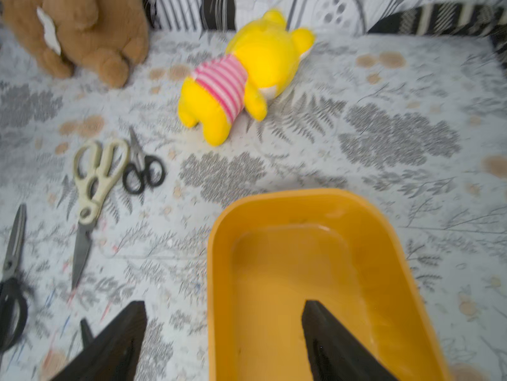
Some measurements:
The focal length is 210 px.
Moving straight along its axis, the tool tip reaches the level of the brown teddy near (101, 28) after thirty-five centimetres.
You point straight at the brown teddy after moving twenty centimetres to the left and fifteen centimetres up.
